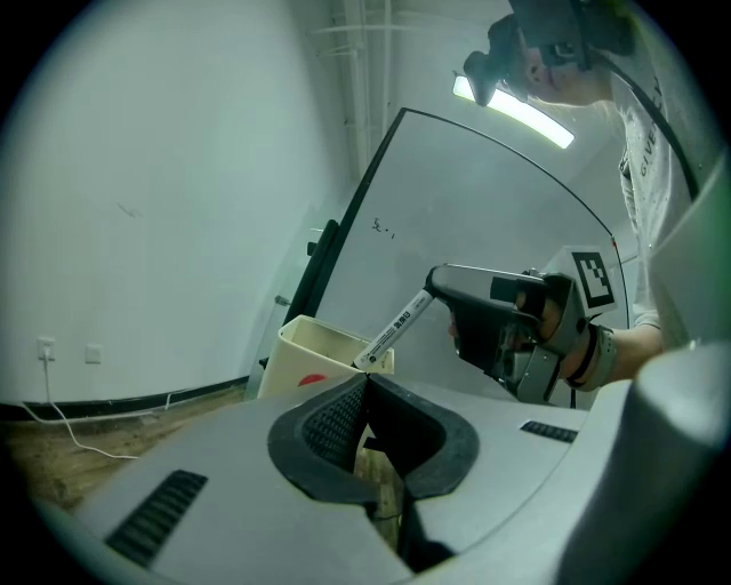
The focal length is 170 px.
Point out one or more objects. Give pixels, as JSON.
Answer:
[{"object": "marker", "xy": [396, 330]}]

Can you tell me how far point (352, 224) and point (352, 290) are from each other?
12.5 cm

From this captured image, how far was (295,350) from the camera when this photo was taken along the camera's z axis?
6.00 inches

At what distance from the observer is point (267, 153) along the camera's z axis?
1053 millimetres

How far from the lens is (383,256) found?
0.294 metres

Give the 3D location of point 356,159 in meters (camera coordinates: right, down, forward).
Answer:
(-0.116, -1.999, 2.230)

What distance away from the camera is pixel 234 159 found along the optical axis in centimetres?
82.2

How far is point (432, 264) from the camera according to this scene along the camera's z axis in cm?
29.7

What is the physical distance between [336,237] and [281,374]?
0.230 meters

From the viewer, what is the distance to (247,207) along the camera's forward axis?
1.108 metres

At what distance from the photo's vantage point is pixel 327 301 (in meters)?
0.269

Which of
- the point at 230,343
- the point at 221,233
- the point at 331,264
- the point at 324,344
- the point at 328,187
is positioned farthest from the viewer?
the point at 328,187

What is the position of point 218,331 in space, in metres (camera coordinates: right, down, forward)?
(-1.224, 0.340, 1.175)

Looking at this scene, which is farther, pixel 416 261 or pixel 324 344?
pixel 416 261

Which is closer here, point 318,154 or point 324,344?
point 324,344

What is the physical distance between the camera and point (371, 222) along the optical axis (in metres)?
0.308

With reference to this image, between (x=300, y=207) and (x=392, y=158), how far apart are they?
169.3cm

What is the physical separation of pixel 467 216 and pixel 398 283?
0.767 ft
